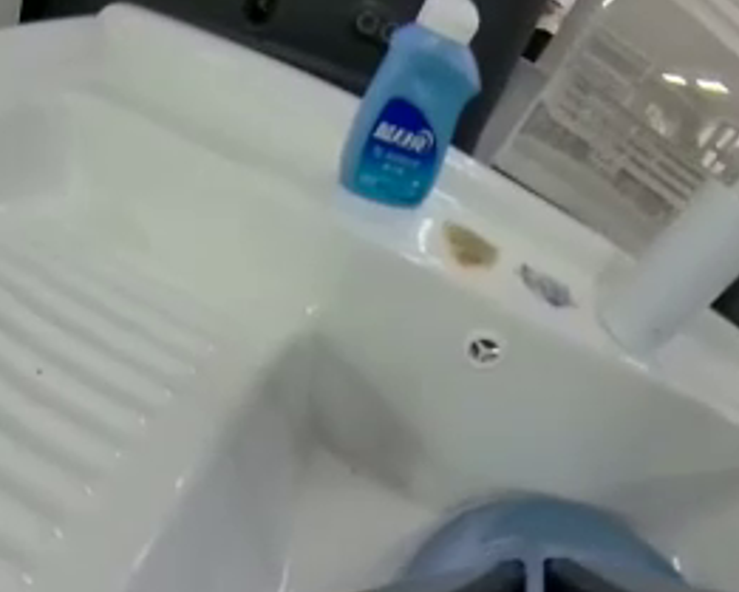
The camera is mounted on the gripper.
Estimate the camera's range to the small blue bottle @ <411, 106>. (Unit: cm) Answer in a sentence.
The distance between the lens and the small blue bottle @ <411, 106> is 21.4 centimetres.
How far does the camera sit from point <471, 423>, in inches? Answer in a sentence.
The depth of point <471, 423> is 10.2 inches.
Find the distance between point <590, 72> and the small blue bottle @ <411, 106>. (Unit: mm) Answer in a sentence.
The segment joining point <590, 72> and the small blue bottle @ <411, 106> has a length of 538 millimetres.
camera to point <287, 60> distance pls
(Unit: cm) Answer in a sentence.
Point <287, 60> is at a depth of 43.4 centimetres.
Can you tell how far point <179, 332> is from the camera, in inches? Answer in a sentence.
In this image, the depth of point <179, 332> is roughly 7.8 inches.
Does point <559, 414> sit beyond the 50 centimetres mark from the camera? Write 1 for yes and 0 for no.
0
